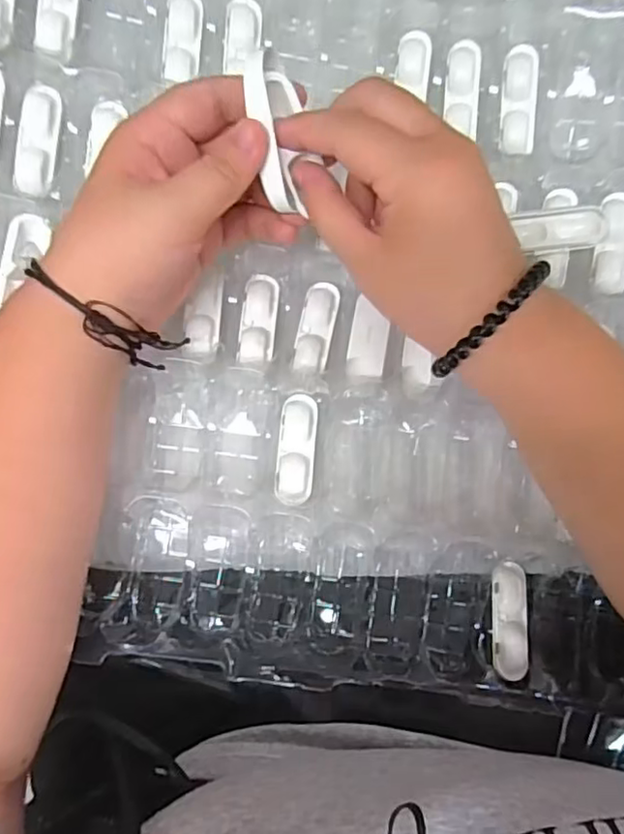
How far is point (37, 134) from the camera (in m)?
0.340
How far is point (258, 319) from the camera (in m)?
0.356
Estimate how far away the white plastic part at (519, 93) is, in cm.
37.0
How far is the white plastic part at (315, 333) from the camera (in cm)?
36.4
